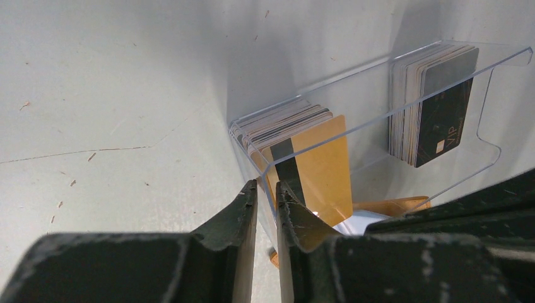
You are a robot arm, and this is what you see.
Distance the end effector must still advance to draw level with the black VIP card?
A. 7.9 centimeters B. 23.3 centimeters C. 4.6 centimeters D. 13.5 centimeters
A

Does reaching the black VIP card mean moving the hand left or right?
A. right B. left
A

